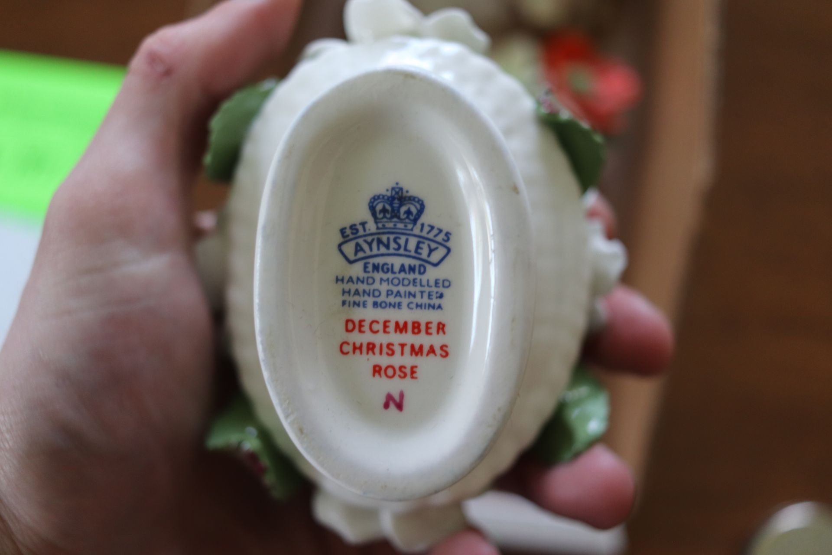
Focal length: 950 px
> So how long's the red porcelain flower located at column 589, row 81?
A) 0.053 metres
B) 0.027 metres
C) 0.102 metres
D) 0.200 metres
B
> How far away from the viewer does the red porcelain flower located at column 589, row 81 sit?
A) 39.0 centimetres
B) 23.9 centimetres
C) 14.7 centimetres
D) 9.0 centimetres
B
